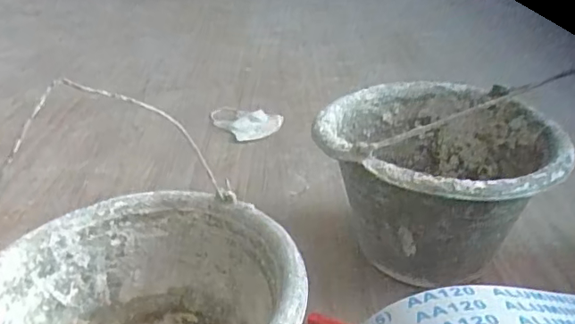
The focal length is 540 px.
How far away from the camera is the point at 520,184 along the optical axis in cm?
47.3

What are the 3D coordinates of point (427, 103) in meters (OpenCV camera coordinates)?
(0.177, -0.074, 0.687)

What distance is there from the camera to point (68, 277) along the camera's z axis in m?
0.473

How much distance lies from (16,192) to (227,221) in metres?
0.535

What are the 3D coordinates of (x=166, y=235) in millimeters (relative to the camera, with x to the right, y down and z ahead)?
(-114, 69, 507)

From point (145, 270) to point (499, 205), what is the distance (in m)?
0.340

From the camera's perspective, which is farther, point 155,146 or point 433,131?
point 155,146

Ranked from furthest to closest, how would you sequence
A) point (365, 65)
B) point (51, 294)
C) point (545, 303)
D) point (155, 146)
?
point (365, 65) → point (155, 146) → point (51, 294) → point (545, 303)

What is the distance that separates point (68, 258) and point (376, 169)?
288 millimetres

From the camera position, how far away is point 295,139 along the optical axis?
910mm

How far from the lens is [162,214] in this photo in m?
0.501

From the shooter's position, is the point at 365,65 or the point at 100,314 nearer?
the point at 100,314

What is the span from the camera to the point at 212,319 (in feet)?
1.709

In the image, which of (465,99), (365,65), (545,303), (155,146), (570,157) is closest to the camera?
(545,303)

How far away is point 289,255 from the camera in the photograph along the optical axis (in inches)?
16.08

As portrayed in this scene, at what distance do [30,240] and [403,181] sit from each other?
12.83 inches

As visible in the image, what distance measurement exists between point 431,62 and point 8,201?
3.377ft

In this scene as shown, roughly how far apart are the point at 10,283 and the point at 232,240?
0.603 ft

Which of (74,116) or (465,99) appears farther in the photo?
(74,116)

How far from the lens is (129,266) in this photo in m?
0.504

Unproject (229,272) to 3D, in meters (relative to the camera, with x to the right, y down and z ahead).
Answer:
(-0.053, 0.101, 0.490)

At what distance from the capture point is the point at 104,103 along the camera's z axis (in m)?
1.075

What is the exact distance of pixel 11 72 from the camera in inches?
56.90
